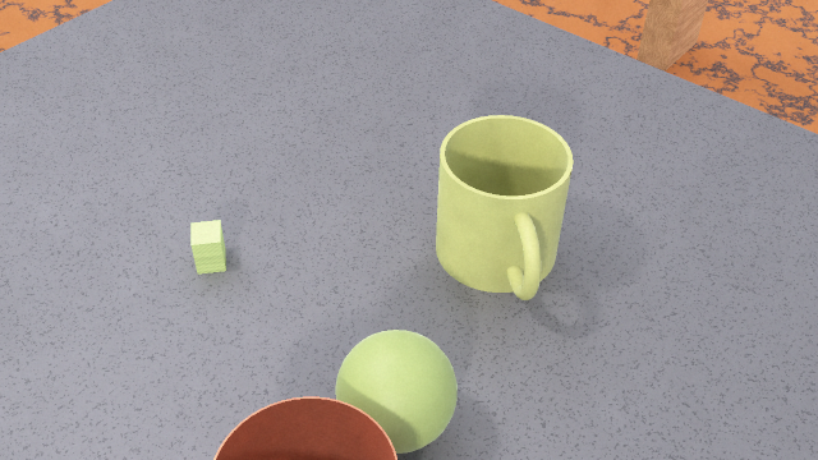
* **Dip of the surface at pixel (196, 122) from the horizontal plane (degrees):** 0
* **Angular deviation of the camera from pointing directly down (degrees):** 46
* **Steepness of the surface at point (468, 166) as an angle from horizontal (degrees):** 90
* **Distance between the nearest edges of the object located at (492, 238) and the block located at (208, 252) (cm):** 14
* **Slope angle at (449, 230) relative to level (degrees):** 90
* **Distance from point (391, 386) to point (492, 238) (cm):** 14
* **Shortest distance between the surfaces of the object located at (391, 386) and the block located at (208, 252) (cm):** 13
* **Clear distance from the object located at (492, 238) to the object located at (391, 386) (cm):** 7
